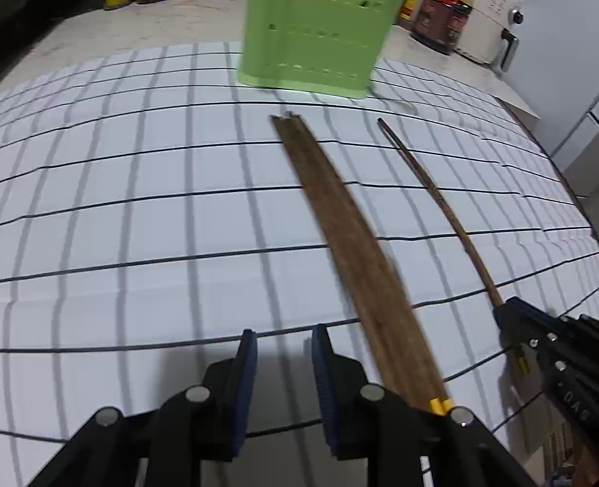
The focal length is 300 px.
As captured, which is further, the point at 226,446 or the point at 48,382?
the point at 48,382

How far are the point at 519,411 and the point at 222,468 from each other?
199 mm

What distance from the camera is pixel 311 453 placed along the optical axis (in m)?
0.12

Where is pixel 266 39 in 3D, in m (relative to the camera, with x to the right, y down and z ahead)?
(-0.027, -0.186, 0.225)

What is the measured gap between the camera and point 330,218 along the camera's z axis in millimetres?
187

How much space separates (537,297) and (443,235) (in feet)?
0.38

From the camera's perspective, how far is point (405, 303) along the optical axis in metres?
0.17

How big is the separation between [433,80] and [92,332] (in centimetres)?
52.9

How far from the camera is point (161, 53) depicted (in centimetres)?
28.7

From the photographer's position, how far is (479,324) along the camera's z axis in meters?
0.17

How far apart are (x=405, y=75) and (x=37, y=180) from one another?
0.46m

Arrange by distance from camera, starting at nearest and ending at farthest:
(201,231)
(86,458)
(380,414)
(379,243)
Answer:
1. (86,458)
2. (380,414)
3. (201,231)
4. (379,243)

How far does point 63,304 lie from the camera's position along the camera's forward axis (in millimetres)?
122

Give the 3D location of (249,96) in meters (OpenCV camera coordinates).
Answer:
(-0.044, -0.135, 0.247)

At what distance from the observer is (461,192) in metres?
0.24

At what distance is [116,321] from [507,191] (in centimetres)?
36.8

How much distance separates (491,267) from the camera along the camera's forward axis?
0.20 meters

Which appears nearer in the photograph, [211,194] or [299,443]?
[299,443]

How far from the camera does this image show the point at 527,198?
27.9 centimetres

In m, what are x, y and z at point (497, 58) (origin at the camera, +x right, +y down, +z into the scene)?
(0.584, -0.551, 0.604)

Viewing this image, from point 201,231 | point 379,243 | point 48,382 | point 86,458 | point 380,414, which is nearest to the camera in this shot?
point 86,458

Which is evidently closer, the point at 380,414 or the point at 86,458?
the point at 86,458

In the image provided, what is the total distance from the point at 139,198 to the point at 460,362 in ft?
0.74
